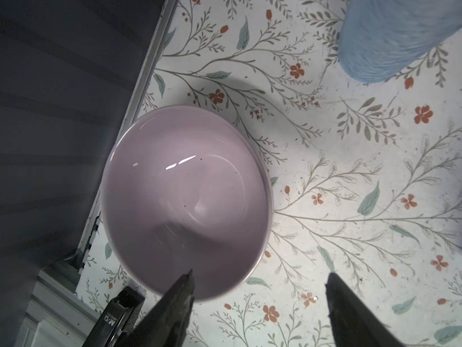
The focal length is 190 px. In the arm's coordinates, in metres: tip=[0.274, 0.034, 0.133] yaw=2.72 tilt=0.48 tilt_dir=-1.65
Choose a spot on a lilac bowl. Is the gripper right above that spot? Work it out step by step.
Lilac bowl: at (186, 198)
Spot straight below the gripper: (268, 242)
Error right in the image ≈ -0.105 m
Error up in the image ≈ 0.021 m
Image right, in the arm's axes = (cos(yaw), sin(yaw)) = (cos(2.72), sin(2.72)) = (-0.912, 0.409)
Image up, in the arm's axes = (-sin(yaw), cos(yaw)) = (-0.409, -0.912)
Move = error right × image right + error up × image up = -0.105 × (-0.912, 0.409) + 0.021 × (-0.409, -0.912) = (0.087, -0.062) m
Target = tip + move = (0.274, 0.034) + (0.087, -0.062) = (0.361, -0.028) m
Distance to move = √(0.087² + (-0.062)²) = 0.107 m
Lined up (within 0.02 m)? 0.107 ≥ 0.02, so no
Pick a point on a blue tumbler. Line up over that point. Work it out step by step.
Blue tumbler: at (400, 39)
Spot straight below the gripper: (268, 242)
Error right in the image ≈ 0.085 m
Error up in the image ≈ 0.127 m
Image right, in the arm's axes = (cos(yaw), sin(yaw)) = (cos(2.72), sin(2.72)) = (-0.912, 0.409)
Image up, in the arm's axes = (-sin(yaw), cos(yaw)) = (-0.409, -0.912)
Move = error right × image right + error up × image up = 0.085 × (-0.912, 0.409) + 0.127 × (-0.409, -0.912) = (-0.129, -0.081) m
Target = tip + move = (0.274, 0.034) + (-0.129, -0.081) = (0.145, -0.047) m
Distance to move = √((-0.129)² + (-0.081)²) = 0.152 m
Lined up to begin with (within 0.02 m)? 0.152 ≥ 0.02, so no
